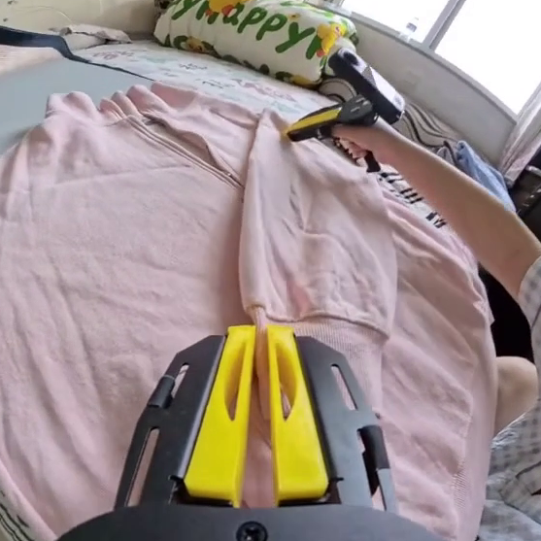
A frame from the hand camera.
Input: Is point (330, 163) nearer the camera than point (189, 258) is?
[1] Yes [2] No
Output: 2
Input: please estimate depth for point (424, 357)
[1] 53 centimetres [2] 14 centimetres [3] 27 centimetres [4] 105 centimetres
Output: 3
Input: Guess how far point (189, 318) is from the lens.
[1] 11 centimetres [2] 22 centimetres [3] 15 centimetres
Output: 2
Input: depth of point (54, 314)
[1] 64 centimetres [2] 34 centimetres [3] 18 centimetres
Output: 3
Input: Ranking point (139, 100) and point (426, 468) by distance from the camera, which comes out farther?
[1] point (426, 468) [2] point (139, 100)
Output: 2
